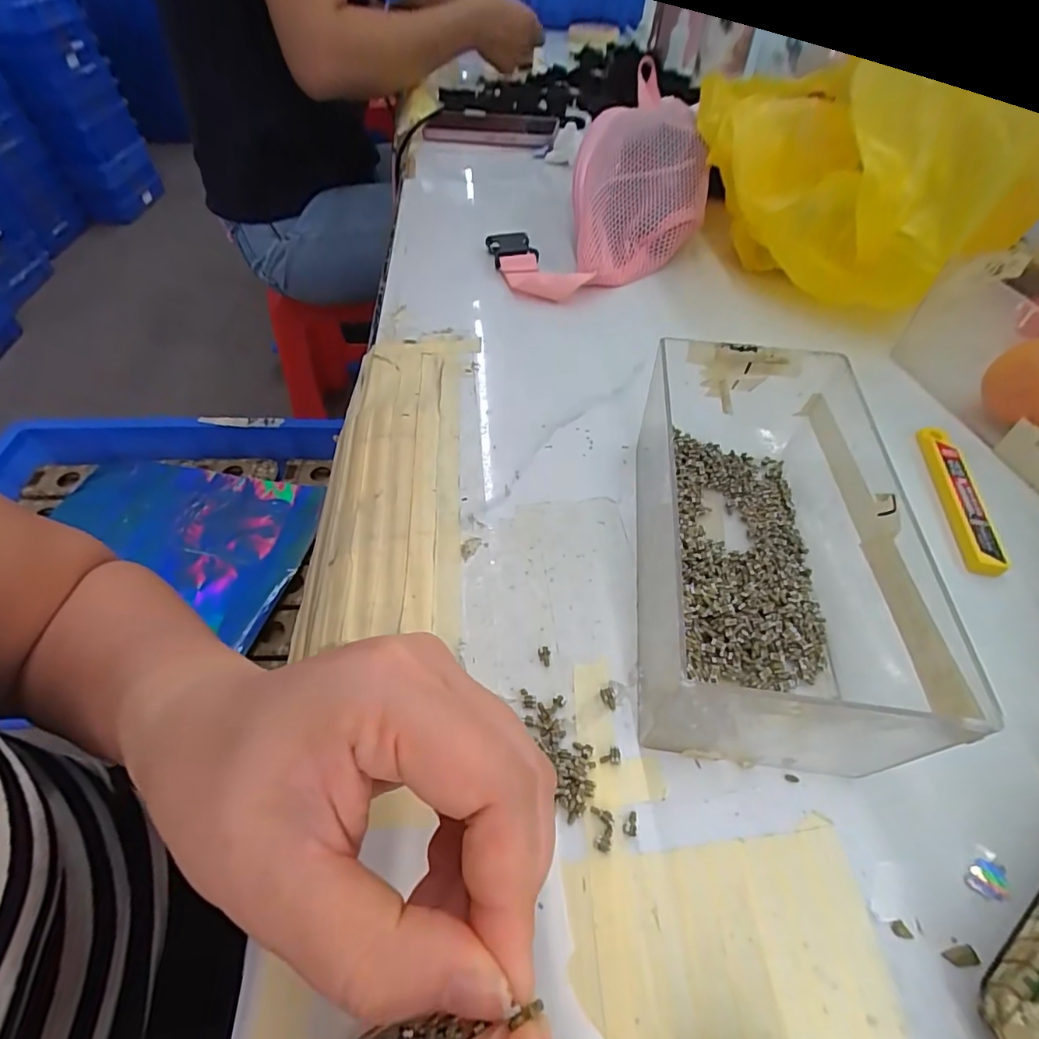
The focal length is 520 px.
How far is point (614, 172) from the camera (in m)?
0.435
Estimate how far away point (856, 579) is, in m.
0.195
